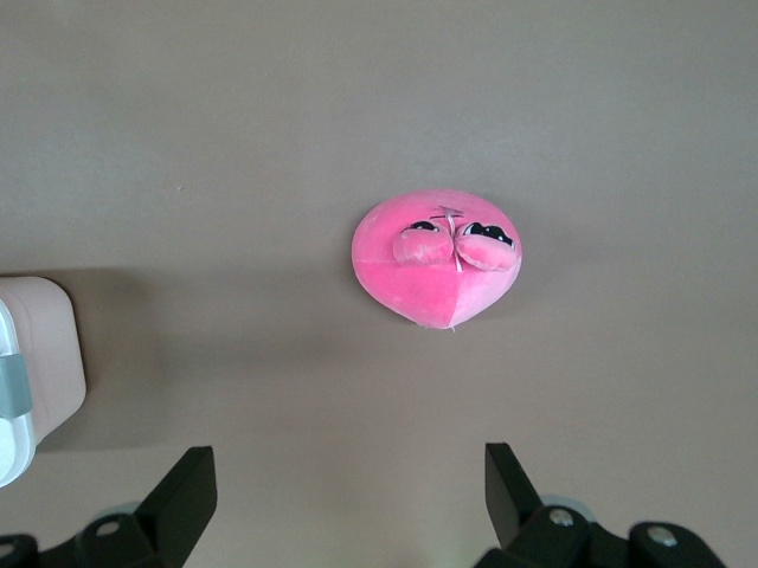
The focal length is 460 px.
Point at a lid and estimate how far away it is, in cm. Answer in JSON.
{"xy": [19, 399], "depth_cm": 46.4}
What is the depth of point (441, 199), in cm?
47.8
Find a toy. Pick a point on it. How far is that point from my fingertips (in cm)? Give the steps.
Where the fingertips would meet: pixel (351, 452), depth ~ 16.4 cm
Toy: pixel (435, 251), depth ~ 38.8 cm
Forward = object depth - fingertip depth = 38.8 - 16.4 = 22.4 cm
Right of the fingertips ~ 5.6 cm
Down from the fingertips ~ -8.9 cm
Total distance = sqrt(forward**2 + right**2 + down**2) = sqrt(22.4**2 + 5.6**2 + (-8.9)**2) = 24.7 cm
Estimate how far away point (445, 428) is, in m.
0.628
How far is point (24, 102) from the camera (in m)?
0.558
